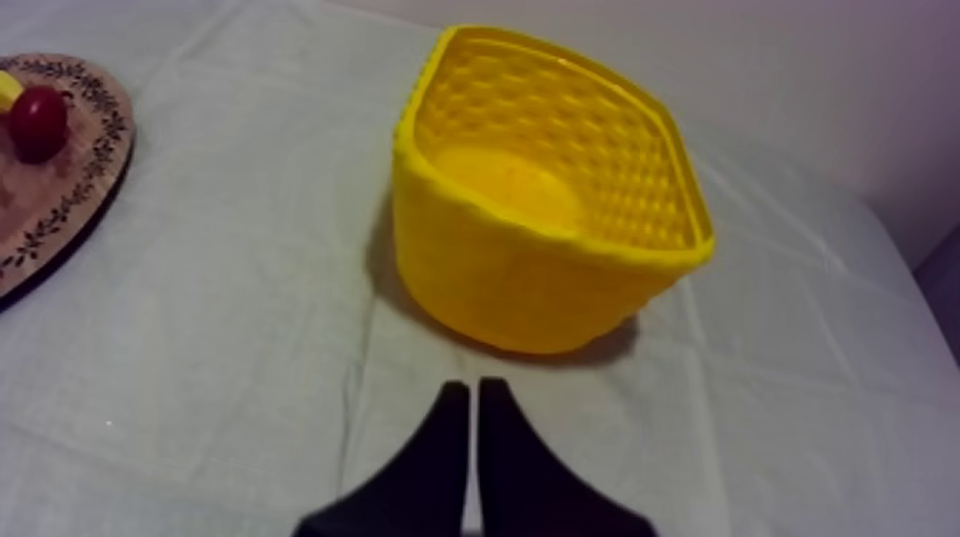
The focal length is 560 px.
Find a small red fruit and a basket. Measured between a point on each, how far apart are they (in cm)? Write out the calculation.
Small red fruit: at (37, 112), depth ≈ 27.1 cm
Basket: at (497, 254), depth ≈ 25.5 cm
Difference in the image plane ≈ 32.8 cm
Depth difference = 27.1 − 25.5 = 1.6 cm
Distance = √(difference in the image plane² + depth difference²) = √(32.8² + 1.6²) = 32.8 cm
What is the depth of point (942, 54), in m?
0.580
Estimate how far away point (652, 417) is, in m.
0.329
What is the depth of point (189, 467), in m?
0.220
